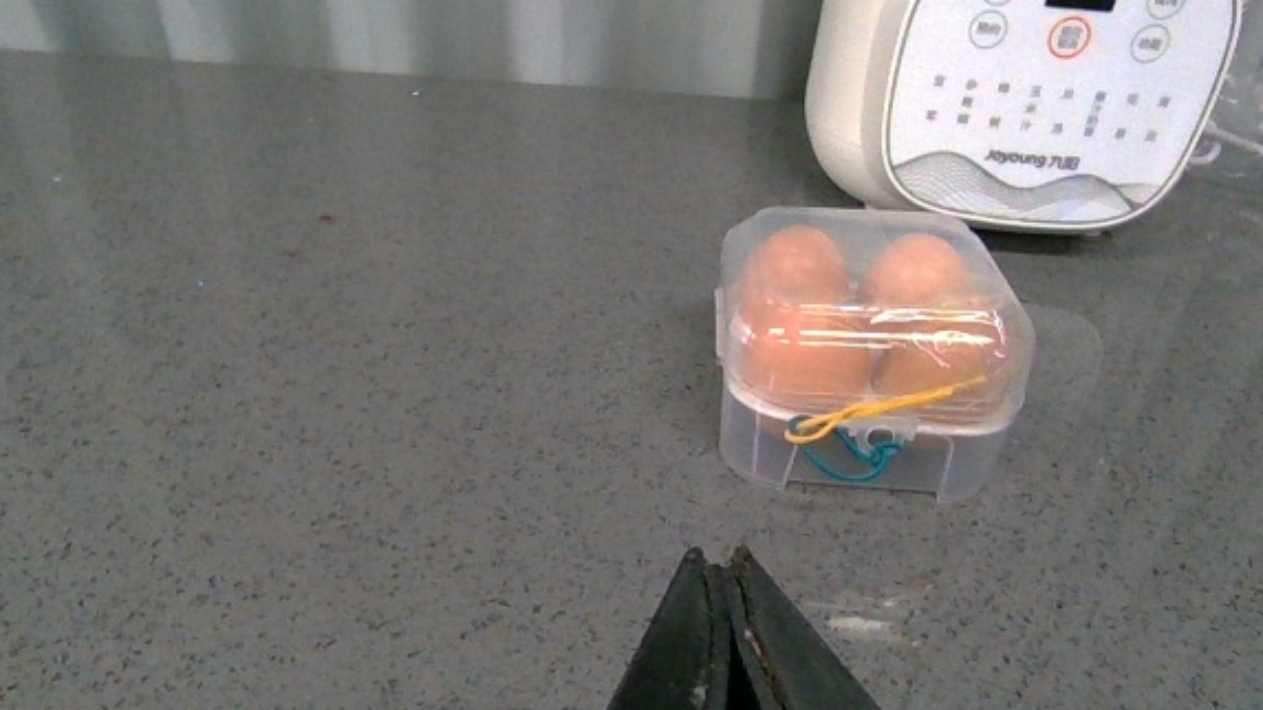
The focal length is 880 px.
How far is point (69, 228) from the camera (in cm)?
45.3
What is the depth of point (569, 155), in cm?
58.0
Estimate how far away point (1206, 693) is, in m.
0.242
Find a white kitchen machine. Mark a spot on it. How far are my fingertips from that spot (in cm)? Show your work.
Where the fingertips would meet: at (702, 583), depth ≈ 10.2 cm
White kitchen machine: at (1030, 29), depth ≈ 40.8 cm
Ahead = object depth - fingertip depth = 40.8 - 10.2 = 30.6 cm
Right of the fingertips ≈ 18.1 cm
Down from the fingertips ≈ -19.3 cm
Total distance = √(ahead² + right² + down²) = √(30.6² + 18.1² + (-19.3)²) = 40.5 cm
